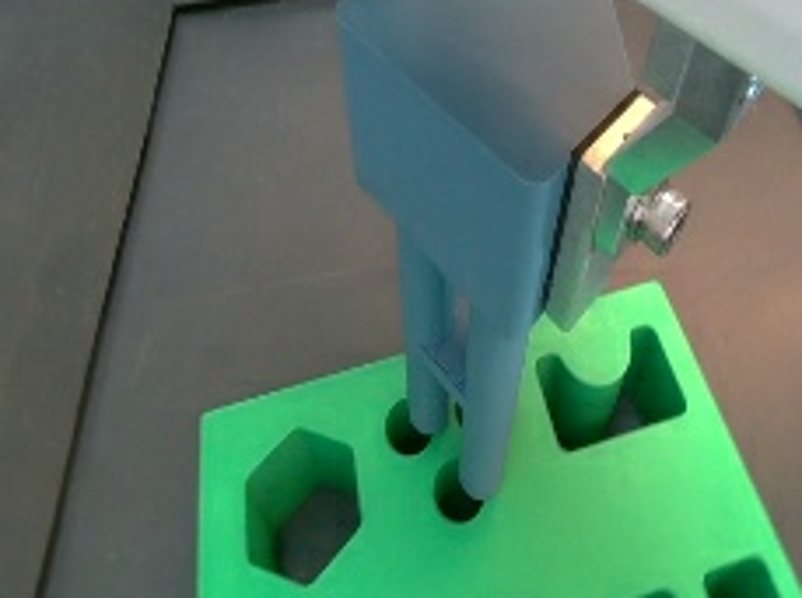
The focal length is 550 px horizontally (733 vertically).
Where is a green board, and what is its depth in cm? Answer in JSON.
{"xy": [628, 540], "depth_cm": 22.1}
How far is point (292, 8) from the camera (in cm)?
49.2
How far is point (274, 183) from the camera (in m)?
0.39
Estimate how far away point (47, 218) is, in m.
0.33
